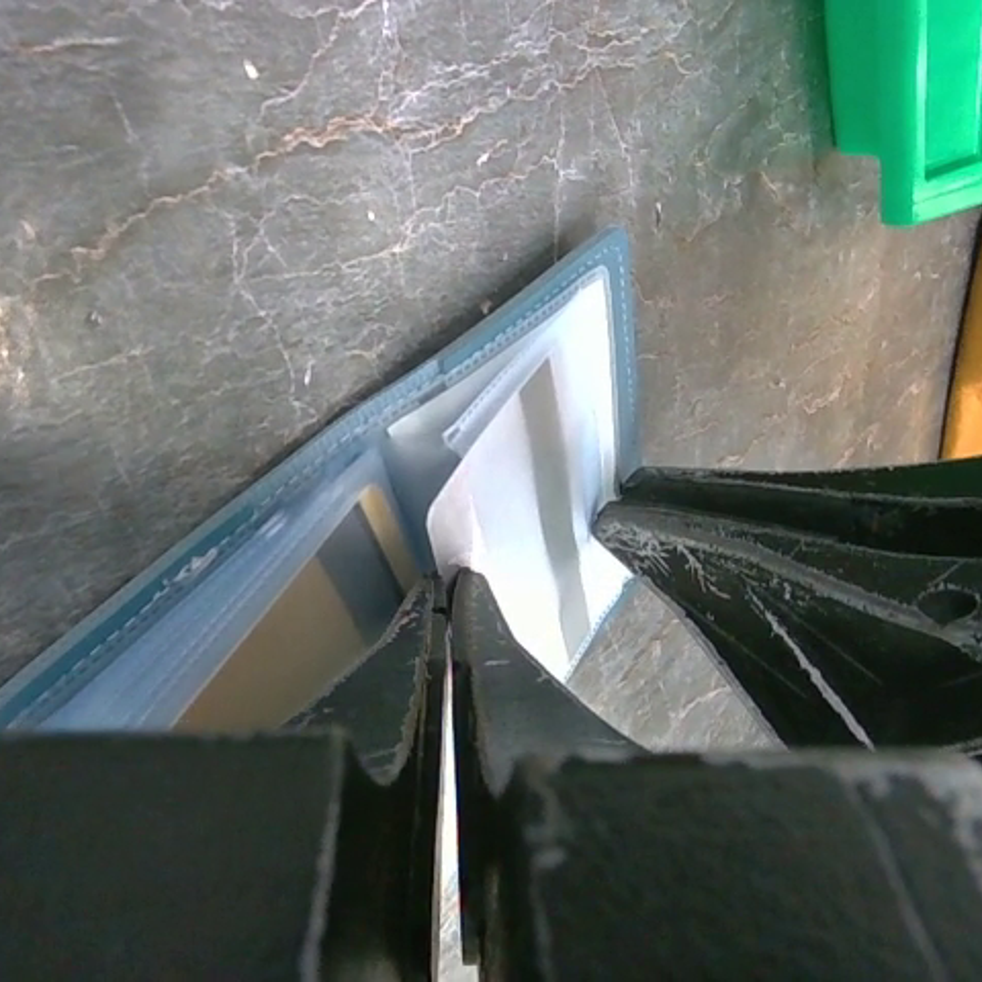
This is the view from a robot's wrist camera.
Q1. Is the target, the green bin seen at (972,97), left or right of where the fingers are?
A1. right

